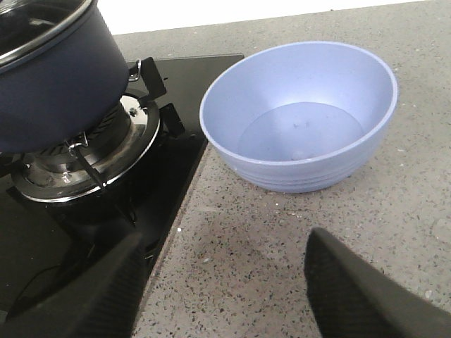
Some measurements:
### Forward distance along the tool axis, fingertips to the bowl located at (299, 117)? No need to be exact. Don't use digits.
twenty-two centimetres

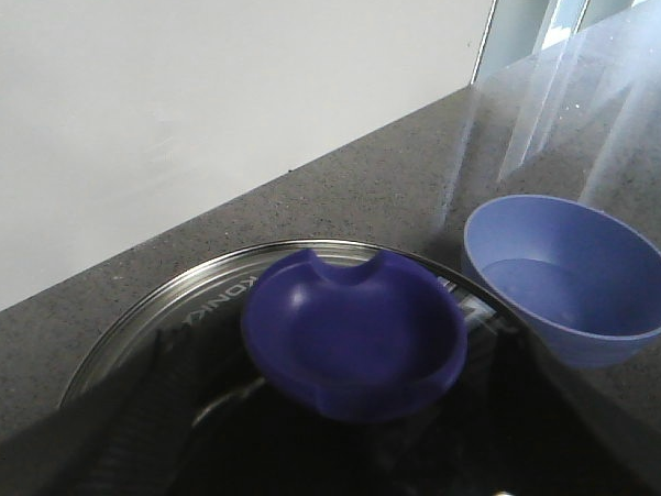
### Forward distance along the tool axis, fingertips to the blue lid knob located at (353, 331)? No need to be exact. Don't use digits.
four centimetres

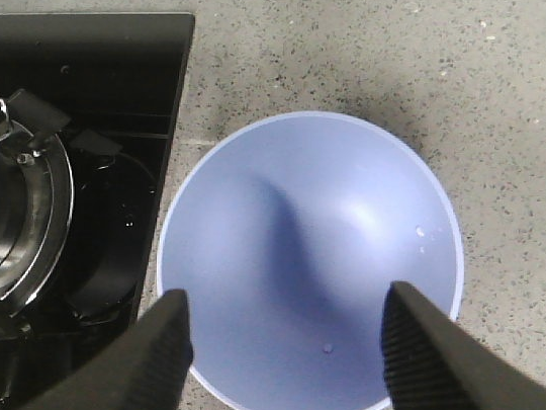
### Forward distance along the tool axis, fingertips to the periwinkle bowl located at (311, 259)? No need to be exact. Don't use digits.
sixteen centimetres

